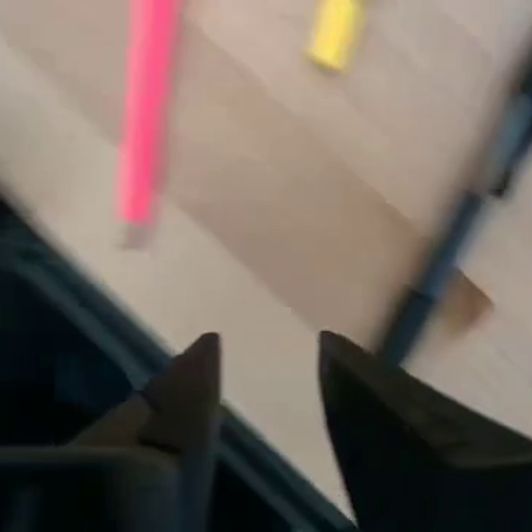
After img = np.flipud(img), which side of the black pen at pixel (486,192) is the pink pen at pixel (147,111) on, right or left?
left
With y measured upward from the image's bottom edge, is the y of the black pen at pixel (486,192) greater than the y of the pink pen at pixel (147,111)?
no
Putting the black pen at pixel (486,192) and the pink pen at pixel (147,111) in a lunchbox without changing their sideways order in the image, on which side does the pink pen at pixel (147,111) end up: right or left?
left
